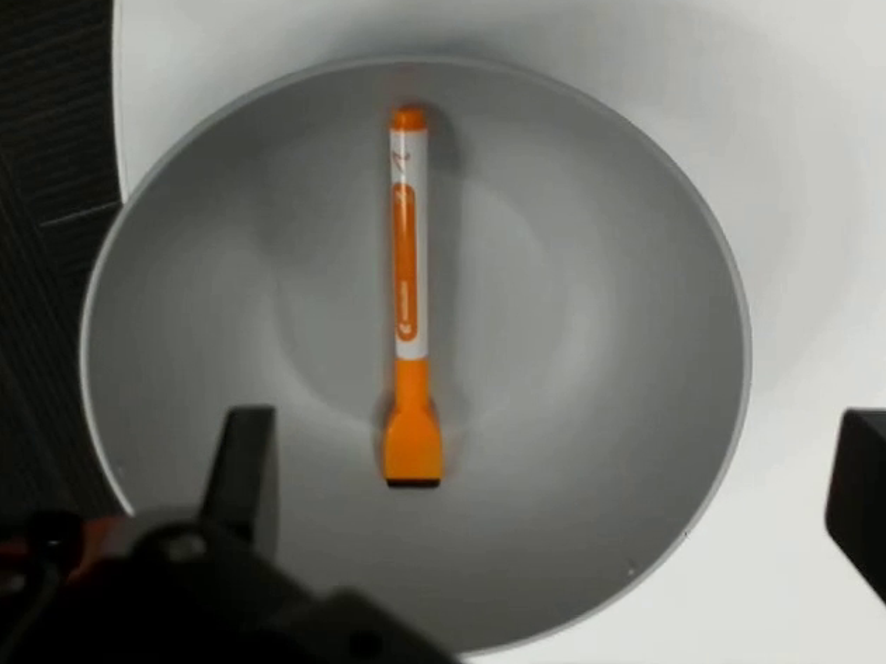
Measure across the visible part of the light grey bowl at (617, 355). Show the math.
Physical size ≈ 16.7 cm
Edges: (127, 202), (728, 461)
Size in pixels = √((728 − 127)² + (461 − 202)²) = 654 px
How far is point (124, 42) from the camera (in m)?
0.295
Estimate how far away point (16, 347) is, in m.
1.141
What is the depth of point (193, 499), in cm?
29.6
